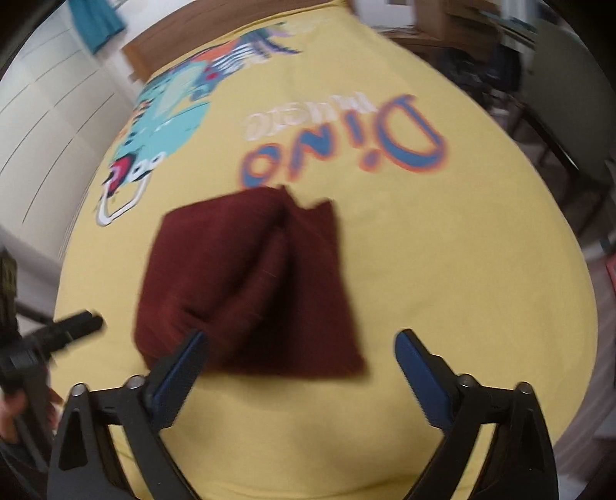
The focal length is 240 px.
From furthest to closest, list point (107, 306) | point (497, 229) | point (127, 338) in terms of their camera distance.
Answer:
point (107, 306)
point (127, 338)
point (497, 229)

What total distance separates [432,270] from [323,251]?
132mm

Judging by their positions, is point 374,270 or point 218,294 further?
point 374,270

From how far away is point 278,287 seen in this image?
250mm

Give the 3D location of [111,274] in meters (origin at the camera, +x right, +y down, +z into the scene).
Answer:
(-0.429, 0.028, 0.399)

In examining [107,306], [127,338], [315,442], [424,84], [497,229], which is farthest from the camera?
[424,84]

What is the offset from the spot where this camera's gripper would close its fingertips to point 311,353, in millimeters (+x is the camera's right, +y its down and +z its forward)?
(6, 61, 111)

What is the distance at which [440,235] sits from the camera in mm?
262

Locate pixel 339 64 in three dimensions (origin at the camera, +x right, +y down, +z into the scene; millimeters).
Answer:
(107, -597, 528)

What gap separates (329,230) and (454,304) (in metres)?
0.17

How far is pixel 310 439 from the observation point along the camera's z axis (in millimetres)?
214

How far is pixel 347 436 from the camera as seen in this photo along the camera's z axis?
8.14 inches

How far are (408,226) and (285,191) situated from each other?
160 mm

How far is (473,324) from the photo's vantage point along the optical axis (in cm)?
21.5

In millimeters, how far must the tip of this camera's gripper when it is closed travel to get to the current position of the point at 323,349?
124

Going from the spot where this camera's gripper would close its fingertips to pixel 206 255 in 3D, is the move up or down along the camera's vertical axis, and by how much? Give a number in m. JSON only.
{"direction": "up", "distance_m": 0.043}

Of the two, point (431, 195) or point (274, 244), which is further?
point (431, 195)

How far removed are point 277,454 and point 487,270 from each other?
1.114 feet

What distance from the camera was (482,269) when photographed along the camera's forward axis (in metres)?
0.23

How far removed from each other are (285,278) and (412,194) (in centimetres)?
20.4

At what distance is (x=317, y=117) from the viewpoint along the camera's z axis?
0.41 metres

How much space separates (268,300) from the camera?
241 mm

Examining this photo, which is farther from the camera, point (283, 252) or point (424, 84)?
point (424, 84)

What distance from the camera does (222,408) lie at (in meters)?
0.25

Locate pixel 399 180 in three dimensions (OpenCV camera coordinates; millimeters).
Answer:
(135, -116, 305)

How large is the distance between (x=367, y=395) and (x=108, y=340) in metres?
0.48

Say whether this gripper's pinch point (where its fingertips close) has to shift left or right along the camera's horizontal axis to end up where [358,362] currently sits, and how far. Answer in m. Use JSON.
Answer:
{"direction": "right", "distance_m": 0.056}
